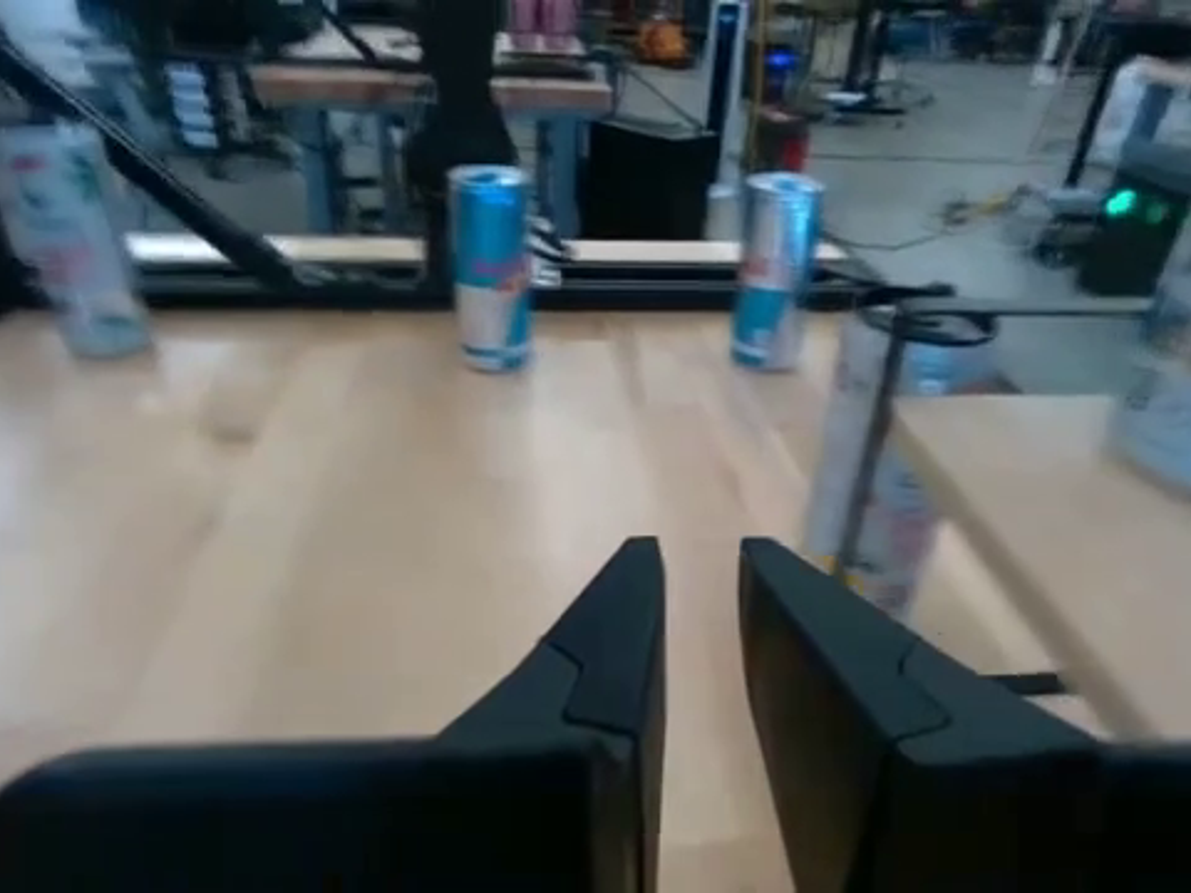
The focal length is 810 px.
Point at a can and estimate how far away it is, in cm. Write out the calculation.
Position in the image: (782, 194)
Endpoints: (768, 371), (784, 173)
Span in the image = √((784 − 768)² + (371 − 173)²) = 199 px
Real span ≈ 13.9 cm
Distance from the camera = focal length × real span ÷ span in the image = 810 × 13.9 ÷ 199 = 56.6 cm
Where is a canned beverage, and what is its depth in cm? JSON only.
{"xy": [949, 360], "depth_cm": 27.9}
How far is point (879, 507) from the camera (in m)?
0.306
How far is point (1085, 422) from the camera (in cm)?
25.4
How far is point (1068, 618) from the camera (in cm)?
17.9
